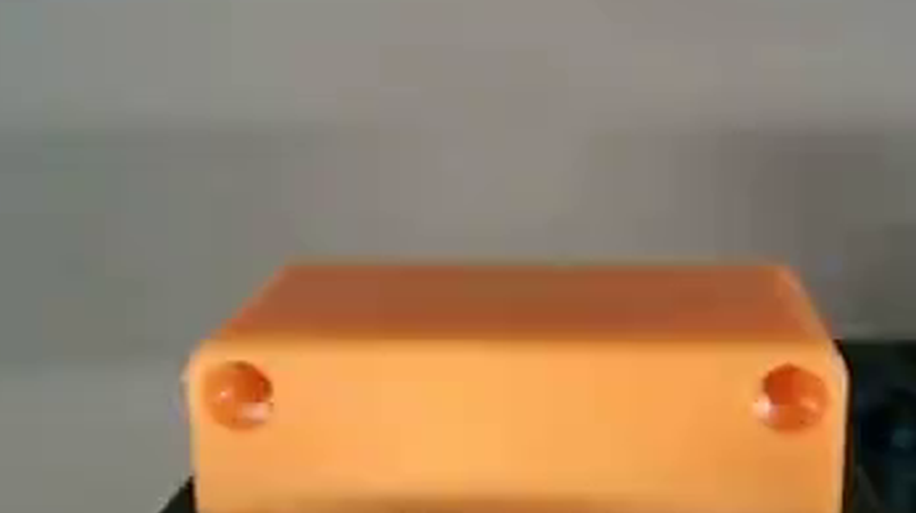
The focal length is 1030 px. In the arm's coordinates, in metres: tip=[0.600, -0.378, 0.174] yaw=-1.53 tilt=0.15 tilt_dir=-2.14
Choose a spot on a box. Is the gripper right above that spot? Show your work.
Box: pixel (517, 498)
Spot straight below the gripper: (511, 189)
Error right in the image ≈ -0.004 m
Error up in the image ≈ 0.017 m (as if seen from straight overhead; perspective puts the point's pixel below the landing spot)
Image right, in the arm's axes = (cos(yaw), sin(yaw)) = (cos(-1.53), sin(-1.53)) = (0.041, -0.999)
Image up, in the arm's axes = (-sin(yaw), cos(yaw)) = (0.999, 0.041)
Move = error right · image right + error up · image up = -0.004 · (0.041, -0.999) + 0.017 · (0.999, 0.041) = (0.017, 0.005) m
New position = tip + move = (0.600, -0.378) + (0.017, 0.005) = (0.617, -0.373) m
Distance to move = √(0.017² + 0.005²) = 0.018 m
Lined up (within 0.02 m)? 0.018 < 0.02, so yes
